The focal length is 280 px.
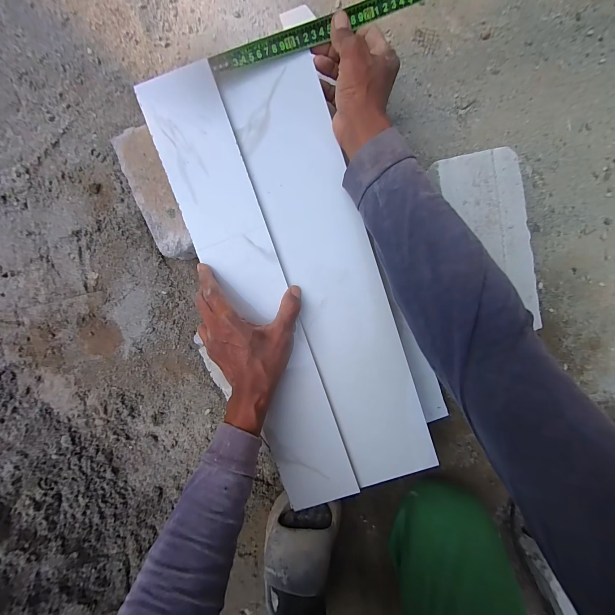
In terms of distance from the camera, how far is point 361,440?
409 mm

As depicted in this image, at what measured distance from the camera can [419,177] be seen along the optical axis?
29.4 cm

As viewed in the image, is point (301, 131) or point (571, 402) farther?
point (301, 131)

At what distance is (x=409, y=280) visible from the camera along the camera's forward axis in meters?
0.278

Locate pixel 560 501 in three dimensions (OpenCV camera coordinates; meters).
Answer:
(0.136, 0.104, 0.150)

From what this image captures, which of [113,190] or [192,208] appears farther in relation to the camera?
[113,190]

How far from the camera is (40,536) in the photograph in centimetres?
45.3

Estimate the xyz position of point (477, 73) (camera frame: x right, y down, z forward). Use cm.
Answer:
(26.7, -36.6, 44.0)

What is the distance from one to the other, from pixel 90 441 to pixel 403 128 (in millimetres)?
736

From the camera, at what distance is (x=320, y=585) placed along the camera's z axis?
1.464 ft

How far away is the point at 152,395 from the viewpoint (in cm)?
48.9

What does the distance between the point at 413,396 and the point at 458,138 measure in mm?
410

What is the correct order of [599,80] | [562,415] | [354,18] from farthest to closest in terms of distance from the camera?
[599,80] > [354,18] > [562,415]

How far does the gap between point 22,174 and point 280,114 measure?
0.420 meters

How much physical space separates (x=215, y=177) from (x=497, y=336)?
14.04 inches

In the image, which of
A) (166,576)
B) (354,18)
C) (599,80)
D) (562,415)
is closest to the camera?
(562,415)

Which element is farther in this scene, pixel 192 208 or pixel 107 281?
pixel 107 281

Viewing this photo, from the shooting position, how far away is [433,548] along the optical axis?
39.0cm

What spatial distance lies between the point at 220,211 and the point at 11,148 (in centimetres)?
37.7

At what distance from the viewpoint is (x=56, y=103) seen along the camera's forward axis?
0.461 meters

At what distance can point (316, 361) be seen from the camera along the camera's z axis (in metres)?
0.390

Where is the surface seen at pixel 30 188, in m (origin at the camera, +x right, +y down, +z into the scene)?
(-0.438, -0.189, 0.460)

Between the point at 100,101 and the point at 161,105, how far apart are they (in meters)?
0.187
